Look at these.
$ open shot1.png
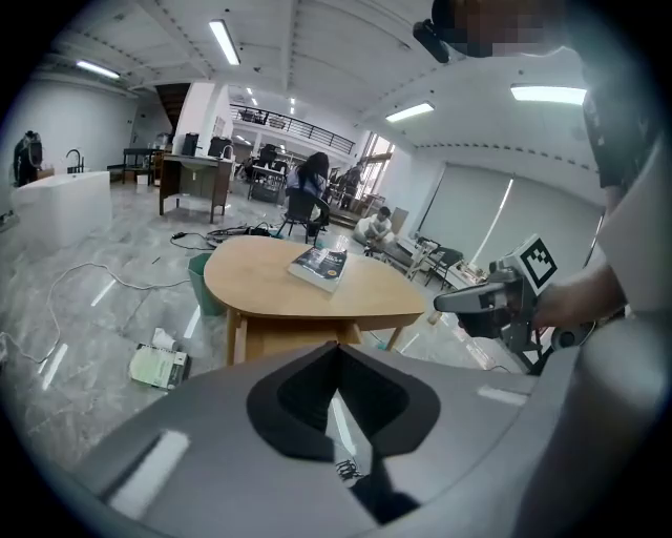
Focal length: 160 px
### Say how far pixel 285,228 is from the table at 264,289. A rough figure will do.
Estimated: 2.0 metres.

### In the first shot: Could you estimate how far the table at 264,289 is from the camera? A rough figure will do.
I'd say 0.4 metres.

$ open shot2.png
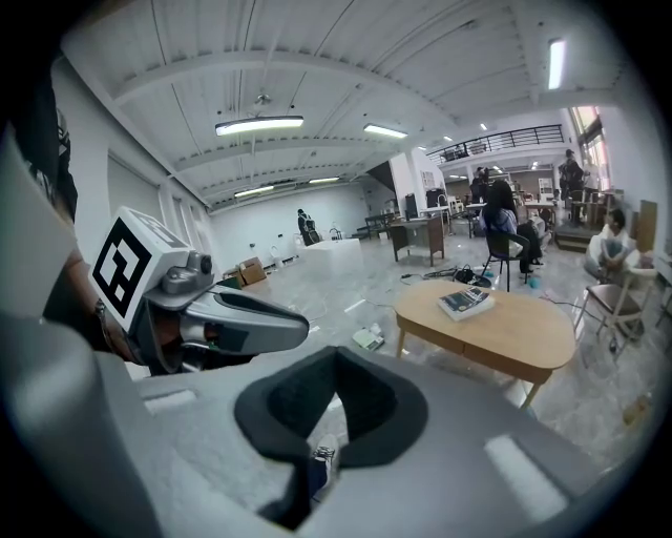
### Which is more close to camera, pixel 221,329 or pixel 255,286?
The nearer one is pixel 221,329.

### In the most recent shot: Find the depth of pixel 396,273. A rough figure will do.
It's roughly 2.5 metres from the lens.

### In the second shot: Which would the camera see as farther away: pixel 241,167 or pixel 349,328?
The more distant is pixel 241,167.

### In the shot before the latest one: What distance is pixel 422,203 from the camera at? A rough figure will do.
Looks like 3.6 metres.

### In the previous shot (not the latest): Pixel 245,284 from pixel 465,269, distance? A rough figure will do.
The distance is about 3.6 metres.

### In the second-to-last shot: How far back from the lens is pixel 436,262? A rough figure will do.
2.4 metres from the camera.

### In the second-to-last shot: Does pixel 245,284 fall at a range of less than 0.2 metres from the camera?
No.

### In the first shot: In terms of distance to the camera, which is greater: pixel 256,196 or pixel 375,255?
Pixel 256,196 sits farther back.

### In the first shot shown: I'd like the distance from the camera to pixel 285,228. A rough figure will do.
Its depth is about 2.3 metres.

